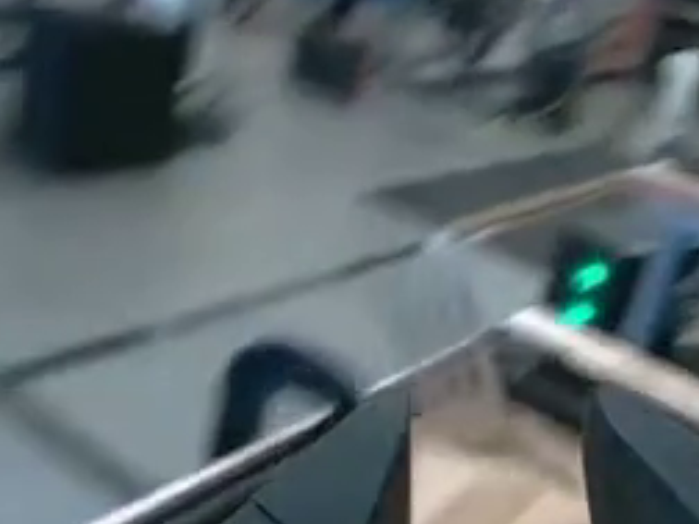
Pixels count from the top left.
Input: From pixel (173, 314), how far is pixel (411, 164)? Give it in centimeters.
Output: I get 229.4 cm.
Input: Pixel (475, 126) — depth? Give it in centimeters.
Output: Roughly 560.4 cm from the viewpoint.
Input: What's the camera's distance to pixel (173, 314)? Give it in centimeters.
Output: Depth: 258.8 cm.
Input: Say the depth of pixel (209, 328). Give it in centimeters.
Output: Estimated at 254.5 cm.
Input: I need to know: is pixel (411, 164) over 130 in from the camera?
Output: yes
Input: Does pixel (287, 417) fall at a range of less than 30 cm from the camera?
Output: no
